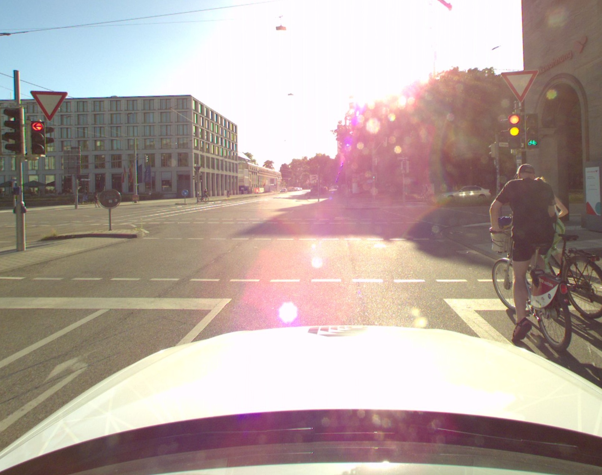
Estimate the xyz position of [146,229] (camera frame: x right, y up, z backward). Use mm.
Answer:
(-5893, 384, -14849)

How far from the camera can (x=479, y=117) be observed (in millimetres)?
39689

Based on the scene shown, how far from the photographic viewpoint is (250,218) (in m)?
19.1

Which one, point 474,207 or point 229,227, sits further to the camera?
point 474,207

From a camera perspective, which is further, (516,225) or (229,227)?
(229,227)

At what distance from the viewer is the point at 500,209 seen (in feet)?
12.9

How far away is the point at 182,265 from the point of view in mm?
7892

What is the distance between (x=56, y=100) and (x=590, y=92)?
47.6 feet

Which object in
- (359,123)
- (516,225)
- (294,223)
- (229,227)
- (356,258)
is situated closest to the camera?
(516,225)

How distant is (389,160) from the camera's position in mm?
42718

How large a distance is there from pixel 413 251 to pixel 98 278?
6.61 m

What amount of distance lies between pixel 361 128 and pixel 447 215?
97.4 ft

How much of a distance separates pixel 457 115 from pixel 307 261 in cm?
4900

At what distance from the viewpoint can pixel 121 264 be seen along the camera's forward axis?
26.8 ft

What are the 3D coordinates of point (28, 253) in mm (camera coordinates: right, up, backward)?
(-6413, -309, -9480)

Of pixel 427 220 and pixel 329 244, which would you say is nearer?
pixel 329 244

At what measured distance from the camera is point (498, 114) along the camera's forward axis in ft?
128

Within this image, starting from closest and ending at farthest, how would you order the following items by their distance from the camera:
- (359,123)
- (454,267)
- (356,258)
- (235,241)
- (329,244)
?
(454,267)
(356,258)
(329,244)
(235,241)
(359,123)

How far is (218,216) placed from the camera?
21035 millimetres

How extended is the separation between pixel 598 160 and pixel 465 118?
111ft

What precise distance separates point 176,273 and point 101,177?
8688cm

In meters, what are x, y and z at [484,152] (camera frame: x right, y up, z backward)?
(21.01, 9.54, -39.58)

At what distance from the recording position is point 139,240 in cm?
1161
